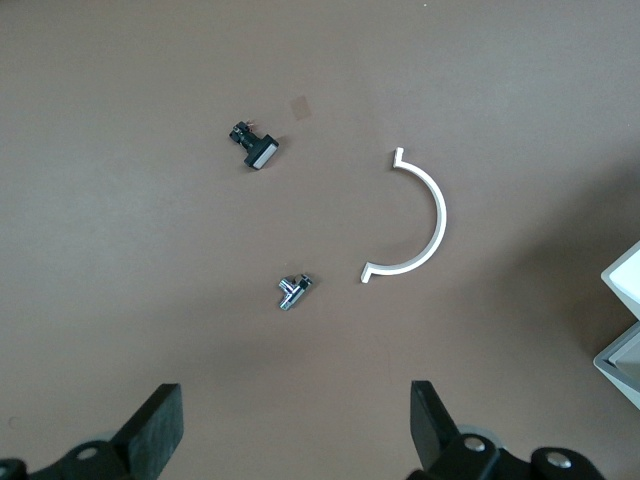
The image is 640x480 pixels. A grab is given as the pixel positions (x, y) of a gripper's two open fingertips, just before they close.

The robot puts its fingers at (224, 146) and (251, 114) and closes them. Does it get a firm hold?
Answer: Yes

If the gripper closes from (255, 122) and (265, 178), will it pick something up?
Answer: No

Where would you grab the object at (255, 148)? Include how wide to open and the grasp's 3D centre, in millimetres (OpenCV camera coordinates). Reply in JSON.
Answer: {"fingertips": [[233, 169], [266, 124]], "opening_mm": 77, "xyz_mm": [-104, -137, 545]}

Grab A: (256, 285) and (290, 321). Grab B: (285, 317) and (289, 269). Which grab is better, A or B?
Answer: B

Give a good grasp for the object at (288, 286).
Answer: [[289, 266], [295, 317]]

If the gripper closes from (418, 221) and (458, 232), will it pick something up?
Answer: Yes

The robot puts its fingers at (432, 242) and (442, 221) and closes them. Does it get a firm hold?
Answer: No

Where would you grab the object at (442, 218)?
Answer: [[426, 228], [448, 234]]

